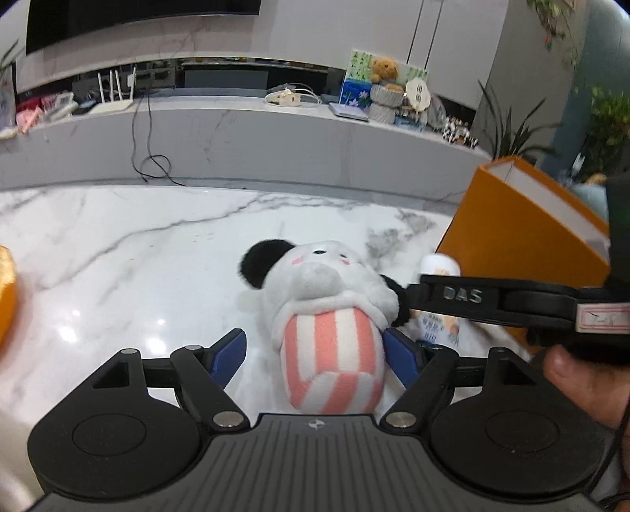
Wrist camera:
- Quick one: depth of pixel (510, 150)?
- About 1250 millimeters from the camera.
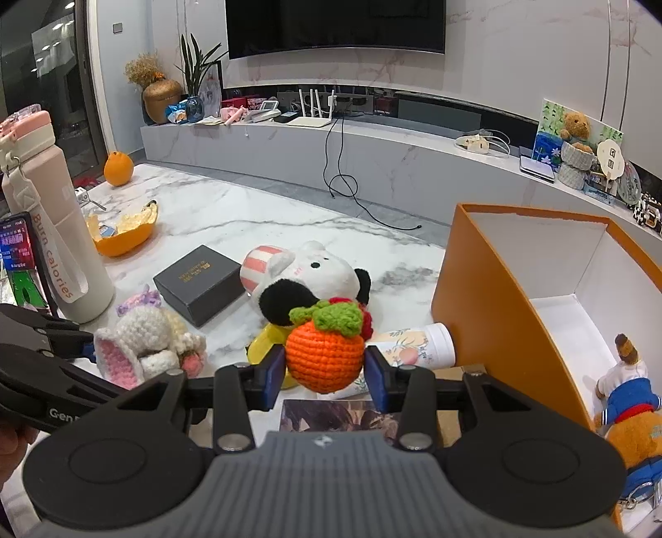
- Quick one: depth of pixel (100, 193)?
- About 606 millimeters from the camera.
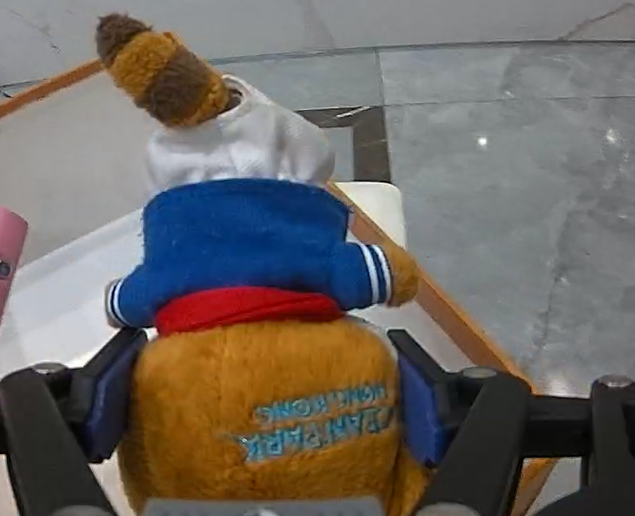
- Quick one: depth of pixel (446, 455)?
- About 77 millimeters from the camera.
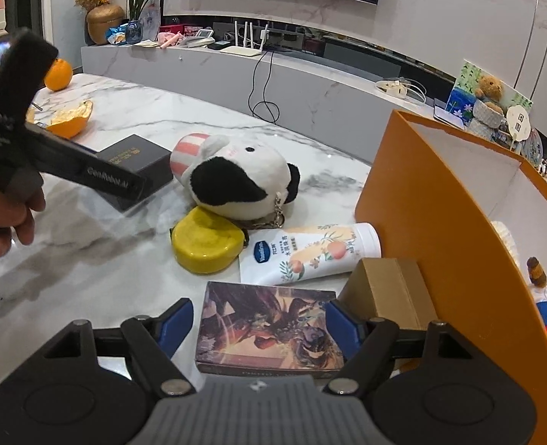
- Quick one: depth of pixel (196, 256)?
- About 195 millimeters from the camera.
